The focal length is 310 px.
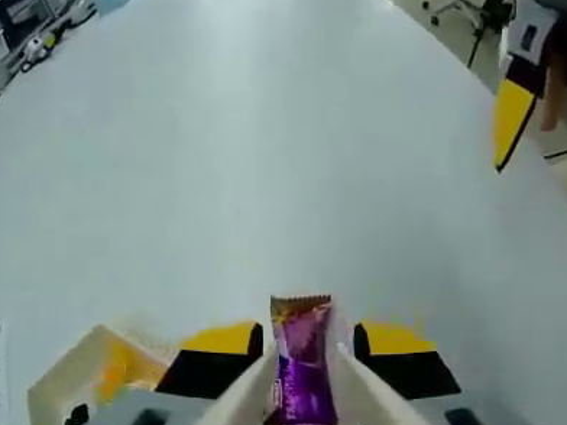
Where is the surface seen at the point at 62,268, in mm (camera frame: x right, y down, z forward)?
(-211, 57, 233)

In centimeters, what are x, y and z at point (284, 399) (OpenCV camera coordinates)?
(-0.1, 10.3, 14.6)

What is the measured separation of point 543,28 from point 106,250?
14.46 inches

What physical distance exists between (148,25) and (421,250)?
2.208 feet

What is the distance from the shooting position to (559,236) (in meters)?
0.165

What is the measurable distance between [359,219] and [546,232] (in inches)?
6.03

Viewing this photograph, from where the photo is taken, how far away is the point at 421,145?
23.2cm

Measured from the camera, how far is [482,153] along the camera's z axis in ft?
0.712

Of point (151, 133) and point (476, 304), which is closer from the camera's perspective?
point (476, 304)

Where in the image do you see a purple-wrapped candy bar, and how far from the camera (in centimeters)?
[303,376], 14.9 centimeters

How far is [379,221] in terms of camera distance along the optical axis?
0.675ft

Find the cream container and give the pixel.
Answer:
[74,386]

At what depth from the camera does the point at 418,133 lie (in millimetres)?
240

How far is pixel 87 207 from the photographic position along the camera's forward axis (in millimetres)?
266

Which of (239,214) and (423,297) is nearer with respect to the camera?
(423,297)

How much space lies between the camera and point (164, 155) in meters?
0.281

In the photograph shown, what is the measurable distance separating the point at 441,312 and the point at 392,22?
38.9cm

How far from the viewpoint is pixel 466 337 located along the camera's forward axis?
153 millimetres
